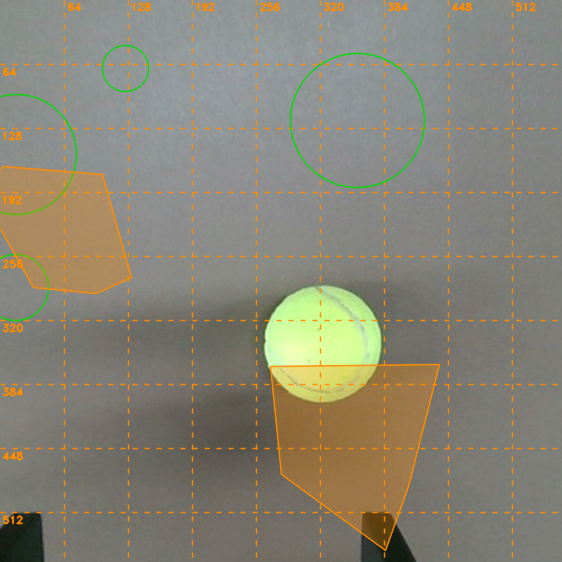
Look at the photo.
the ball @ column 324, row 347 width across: 7 cm
